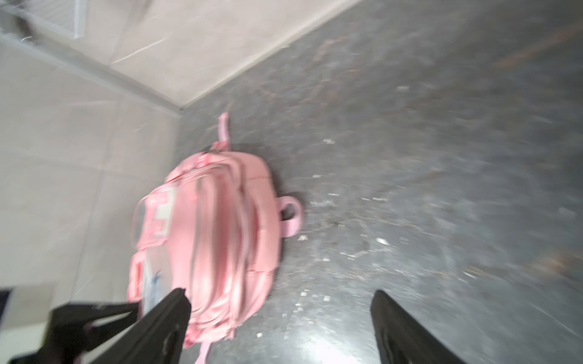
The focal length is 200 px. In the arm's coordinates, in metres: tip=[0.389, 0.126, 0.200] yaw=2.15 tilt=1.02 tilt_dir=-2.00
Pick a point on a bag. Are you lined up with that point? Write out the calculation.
Bag: at (211, 230)
Spot straight below the gripper: (388, 274)
Offset right in the picture ~ -0.235 m
Offset up in the picture ~ 0.058 m
Picture right, in the arm's axes = (cos(yaw), sin(yaw)) = (cos(2.15), sin(2.15)) = (-0.547, 0.837)
Picture up, in the arm's axes = (-sin(yaw), cos(yaw)) = (-0.837, -0.547)
Move = offset right * picture right + offset up * picture up = -0.235 * (-0.547, 0.837) + 0.058 * (-0.837, -0.547) = (0.080, -0.228) m
Target = tip + move = (0.389, 0.126) + (0.080, -0.228) = (0.469, -0.102) m
Distance to move = sqrt(0.080**2 + (-0.228)**2) = 0.242 m
Lined up (within 0.02 m)? 0.242 >= 0.02, so no
